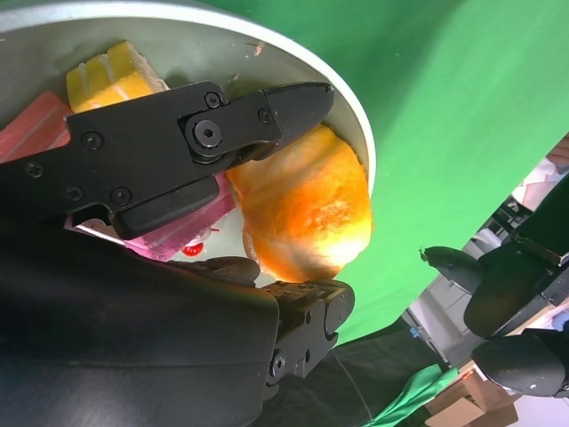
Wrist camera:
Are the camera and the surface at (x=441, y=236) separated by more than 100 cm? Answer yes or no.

no

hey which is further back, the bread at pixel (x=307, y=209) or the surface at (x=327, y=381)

surface at (x=327, y=381)

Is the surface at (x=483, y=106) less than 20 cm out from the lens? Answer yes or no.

no

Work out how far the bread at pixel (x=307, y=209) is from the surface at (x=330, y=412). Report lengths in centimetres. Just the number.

92.0

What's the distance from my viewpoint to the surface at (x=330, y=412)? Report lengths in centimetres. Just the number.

89.9

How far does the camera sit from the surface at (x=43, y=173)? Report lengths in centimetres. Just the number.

6.2

